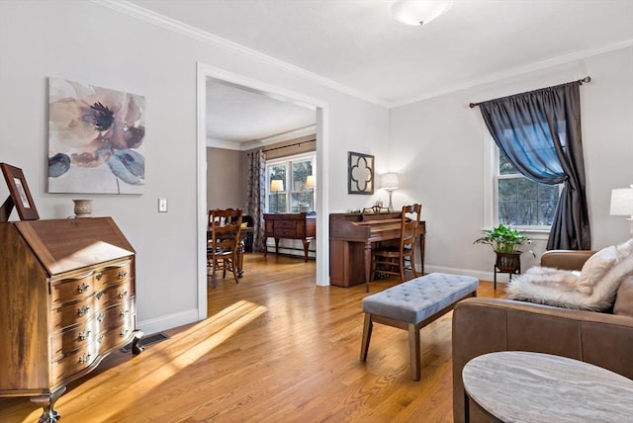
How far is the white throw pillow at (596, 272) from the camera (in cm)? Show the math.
Opposite edges: (614, 245), (577, 290)
True size ≈ 26.5 cm
Size in pixels = √((614 - 577)² + (290 - 245)²) = 58 px
Focal length ≈ 340 px
Depth = focal length · true size / size in pixels = 340 · 26.5 / 58 = 155.3 cm
